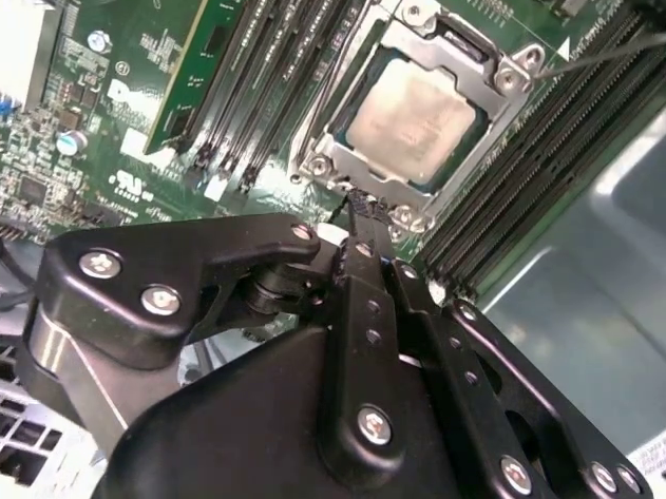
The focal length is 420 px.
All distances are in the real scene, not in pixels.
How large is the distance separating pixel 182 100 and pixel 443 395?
0.130m

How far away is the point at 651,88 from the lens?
171 mm

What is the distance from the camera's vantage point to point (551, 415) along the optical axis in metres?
0.093

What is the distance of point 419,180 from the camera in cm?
18.4

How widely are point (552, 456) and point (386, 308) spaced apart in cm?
4.6

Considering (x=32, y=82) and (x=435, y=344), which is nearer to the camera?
(x=435, y=344)

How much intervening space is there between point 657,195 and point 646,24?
0.215 feet

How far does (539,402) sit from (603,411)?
72 millimetres

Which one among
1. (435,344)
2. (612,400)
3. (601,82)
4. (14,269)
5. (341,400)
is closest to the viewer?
(341,400)

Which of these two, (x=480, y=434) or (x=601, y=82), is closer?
(x=480, y=434)

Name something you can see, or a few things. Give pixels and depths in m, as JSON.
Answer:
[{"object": "cpu cover", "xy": [348, 90], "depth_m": 0.168}]

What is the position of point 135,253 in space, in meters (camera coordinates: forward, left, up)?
(0.075, 0.036, -0.001)

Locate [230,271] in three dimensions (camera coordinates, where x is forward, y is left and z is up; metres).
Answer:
(0.093, 0.023, -0.005)

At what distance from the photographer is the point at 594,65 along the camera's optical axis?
167 millimetres

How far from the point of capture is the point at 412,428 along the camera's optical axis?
7.4cm

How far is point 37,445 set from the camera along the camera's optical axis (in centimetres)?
19.6

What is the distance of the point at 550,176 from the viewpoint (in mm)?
191

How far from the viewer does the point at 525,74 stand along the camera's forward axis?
16.5 centimetres
